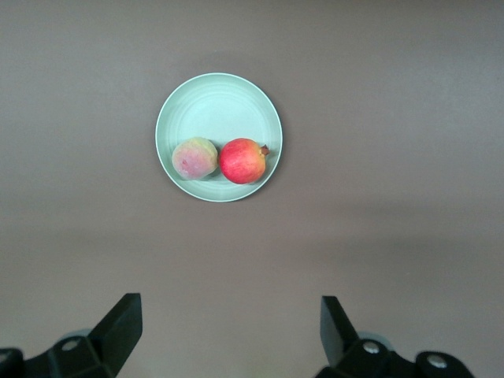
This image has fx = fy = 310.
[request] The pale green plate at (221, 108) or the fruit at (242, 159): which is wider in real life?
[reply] the pale green plate
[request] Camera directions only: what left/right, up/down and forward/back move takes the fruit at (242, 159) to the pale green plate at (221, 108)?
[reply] 39 mm left / 98 mm up / 59 mm forward
